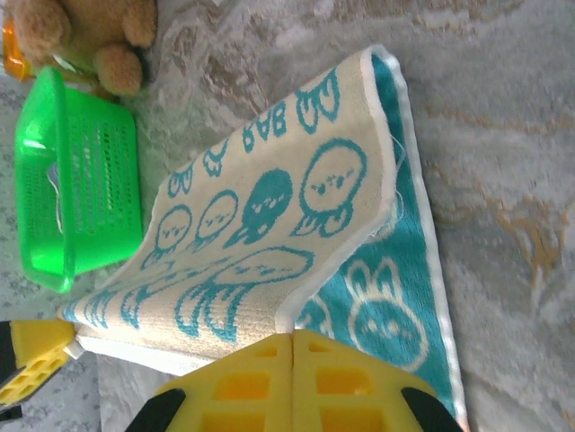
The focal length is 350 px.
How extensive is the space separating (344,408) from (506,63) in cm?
16.3

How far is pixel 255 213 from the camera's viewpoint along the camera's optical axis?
0.791ft

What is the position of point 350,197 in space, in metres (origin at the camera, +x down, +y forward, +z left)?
(-0.010, 0.179, -0.032)

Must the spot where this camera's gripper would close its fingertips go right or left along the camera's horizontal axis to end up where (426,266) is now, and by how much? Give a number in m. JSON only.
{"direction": "right", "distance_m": 0.070}

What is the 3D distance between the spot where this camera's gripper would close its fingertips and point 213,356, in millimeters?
41

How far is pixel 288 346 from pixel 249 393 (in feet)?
0.045

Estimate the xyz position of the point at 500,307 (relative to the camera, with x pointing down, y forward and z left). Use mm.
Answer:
(42, 160, -98)

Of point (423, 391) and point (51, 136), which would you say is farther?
point (51, 136)

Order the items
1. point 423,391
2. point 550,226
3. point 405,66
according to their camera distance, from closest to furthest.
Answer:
point 423,391 → point 550,226 → point 405,66

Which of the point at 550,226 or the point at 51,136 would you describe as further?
the point at 51,136

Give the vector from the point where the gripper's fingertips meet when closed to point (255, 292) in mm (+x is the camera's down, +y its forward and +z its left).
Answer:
(-11, 22, 12)

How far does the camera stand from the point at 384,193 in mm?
160

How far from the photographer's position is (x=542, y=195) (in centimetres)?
14.7

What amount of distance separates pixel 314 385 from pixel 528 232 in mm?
134

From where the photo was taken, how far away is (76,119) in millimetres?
388

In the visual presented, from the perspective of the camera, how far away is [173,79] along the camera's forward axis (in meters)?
0.384

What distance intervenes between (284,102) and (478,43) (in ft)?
0.382

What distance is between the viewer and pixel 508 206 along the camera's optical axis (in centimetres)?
15.6

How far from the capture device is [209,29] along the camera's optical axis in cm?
32.8

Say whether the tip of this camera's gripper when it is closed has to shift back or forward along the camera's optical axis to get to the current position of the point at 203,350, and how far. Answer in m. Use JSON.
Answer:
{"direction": "forward", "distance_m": 0.032}

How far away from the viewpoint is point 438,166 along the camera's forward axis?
0.585 ft

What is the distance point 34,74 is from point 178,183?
0.389m

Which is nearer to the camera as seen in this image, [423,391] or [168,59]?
[423,391]

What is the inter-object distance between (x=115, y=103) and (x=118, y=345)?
0.359m

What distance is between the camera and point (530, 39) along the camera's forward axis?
0.147 metres

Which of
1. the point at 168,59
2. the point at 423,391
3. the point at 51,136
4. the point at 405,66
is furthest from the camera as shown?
the point at 51,136

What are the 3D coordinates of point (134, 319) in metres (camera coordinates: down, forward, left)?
(0.049, 0.168, 0.074)
